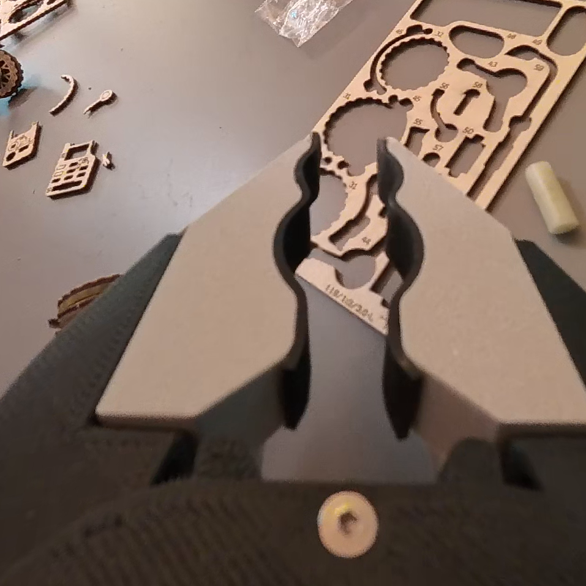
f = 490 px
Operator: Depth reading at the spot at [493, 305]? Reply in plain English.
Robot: The camera is 7.8 centimetres from the spot at [493, 305].
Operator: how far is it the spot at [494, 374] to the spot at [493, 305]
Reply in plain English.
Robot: Approximately 1.3 centimetres.
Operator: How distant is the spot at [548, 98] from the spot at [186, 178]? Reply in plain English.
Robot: It comes to 17.1 centimetres.
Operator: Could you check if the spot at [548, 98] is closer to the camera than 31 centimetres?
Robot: Yes
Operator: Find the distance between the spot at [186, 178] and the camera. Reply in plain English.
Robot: I'd say 24.7 centimetres.
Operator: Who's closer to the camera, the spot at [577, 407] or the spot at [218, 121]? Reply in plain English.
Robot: the spot at [577, 407]
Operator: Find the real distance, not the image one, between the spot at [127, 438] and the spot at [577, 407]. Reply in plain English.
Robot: 5.8 centimetres or so.
